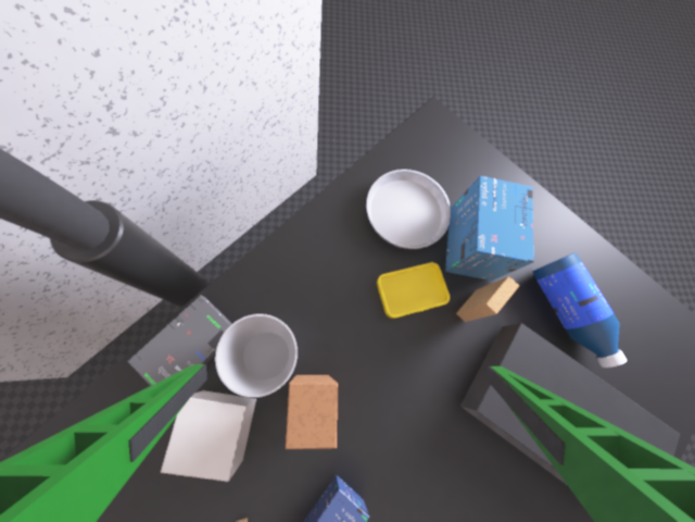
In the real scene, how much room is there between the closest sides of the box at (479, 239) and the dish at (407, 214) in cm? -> 0.7
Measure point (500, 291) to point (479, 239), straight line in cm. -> 6.9
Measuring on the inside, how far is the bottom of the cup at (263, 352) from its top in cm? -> 7.7
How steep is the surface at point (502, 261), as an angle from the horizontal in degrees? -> 89
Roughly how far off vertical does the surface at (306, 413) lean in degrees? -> 90
